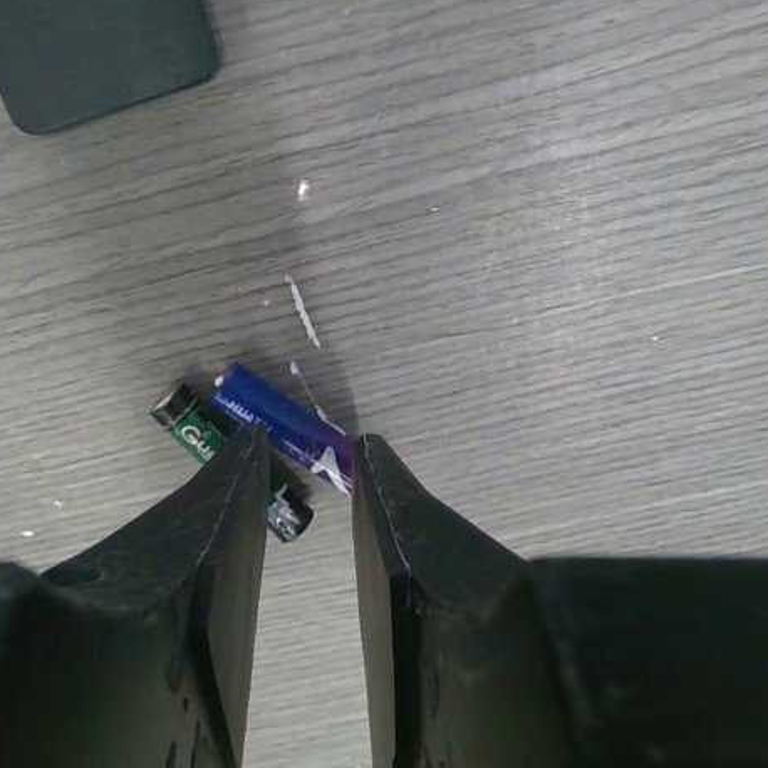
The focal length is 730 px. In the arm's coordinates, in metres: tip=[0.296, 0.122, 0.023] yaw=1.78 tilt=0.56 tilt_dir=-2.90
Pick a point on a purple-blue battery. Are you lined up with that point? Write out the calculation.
Purple-blue battery: pixel (247, 398)
Spot straight below the gripper: (308, 440)
Error right in the picture: about -0.012 m
Error up in the picture: about 0.010 m
Picture right, in the arm's axes = (cos(yaw), sin(yaw)) = (cos(1.78), sin(1.78)) = (-0.208, 0.978)
Picture up, in the arm's axes = (-sin(yaw), cos(yaw)) = (-0.978, -0.208)
Move = error right * picture right + error up * picture up = -0.012 * (-0.208, 0.978) + 0.010 * (-0.978, -0.208) = (-0.007, -0.014) m
Target = tip + move = (0.296, 0.122) + (-0.007, -0.014) = (0.289, 0.108) m
Length of the move = sqrt((-0.007)^2 + (-0.014)^2) = 0.016 m
Lined up (within 0.02 m)? 0.016 < 0.02, so yes
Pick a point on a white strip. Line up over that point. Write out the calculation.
White strip: pixel (290, 282)
Spot straight below the gripper: (308, 440)
Error right in the picture: about -0.004 m
Error up in the picture: about 0.033 m
Picture right, in the arm's axes = (cos(yaw), sin(yaw)) = (cos(1.78), sin(1.78)) = (-0.208, 0.978)
Picture up, in the arm's axes = (-sin(yaw), cos(yaw)) = (-0.978, -0.208)
Move = error right * picture right + error up * picture up = -0.004 * (-0.208, 0.978) + 0.033 * (-0.978, -0.208) = (-0.031, -0.011) m
Target = tip + move = (0.296, 0.122) + (-0.031, -0.011) = (0.265, 0.111) m
Length of the move = sqrt((-0.031)^2 + (-0.011)^2) = 0.033 m
Lined up before the move (within 0.02 m)? 0.033 >= 0.02, so no
